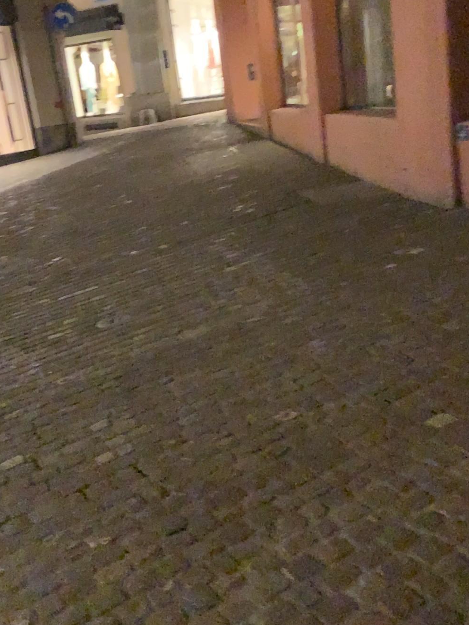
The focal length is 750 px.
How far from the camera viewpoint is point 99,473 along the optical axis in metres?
2.91

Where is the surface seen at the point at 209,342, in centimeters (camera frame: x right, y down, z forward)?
(-14, 16, 404)

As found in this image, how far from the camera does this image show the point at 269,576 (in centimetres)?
213

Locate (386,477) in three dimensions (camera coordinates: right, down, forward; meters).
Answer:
(0.50, 0.54, 2.48)

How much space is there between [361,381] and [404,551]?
119 centimetres

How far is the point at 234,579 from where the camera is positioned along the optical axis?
7.04 ft

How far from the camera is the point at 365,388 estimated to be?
3.15m

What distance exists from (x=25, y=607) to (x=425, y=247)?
11.5ft

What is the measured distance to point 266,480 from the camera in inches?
103

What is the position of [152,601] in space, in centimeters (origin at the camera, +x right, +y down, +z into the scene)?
(-23, 81, 213)

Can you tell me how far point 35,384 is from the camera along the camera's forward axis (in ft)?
13.1

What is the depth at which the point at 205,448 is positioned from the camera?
2929mm

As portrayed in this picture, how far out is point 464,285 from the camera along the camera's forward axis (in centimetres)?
407

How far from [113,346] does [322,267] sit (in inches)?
58.7

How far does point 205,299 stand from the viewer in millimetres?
4779
